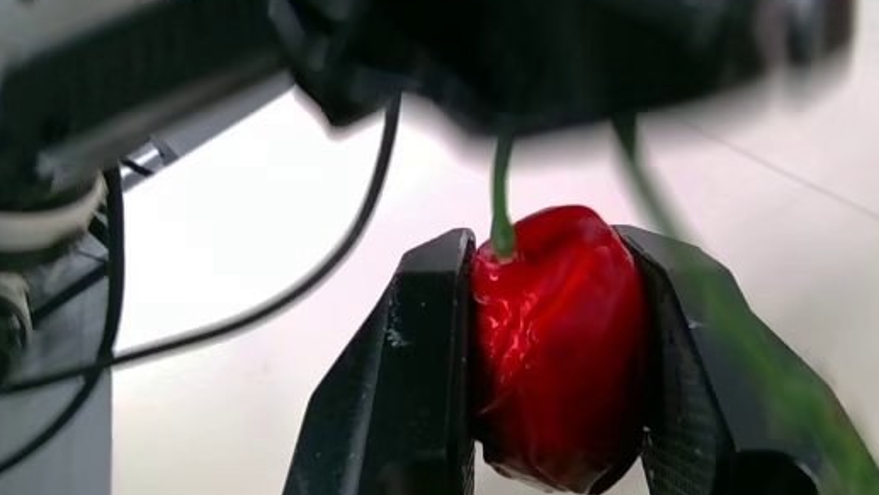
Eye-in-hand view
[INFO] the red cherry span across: 2 cm
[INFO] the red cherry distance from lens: 7 cm
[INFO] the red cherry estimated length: 3 cm
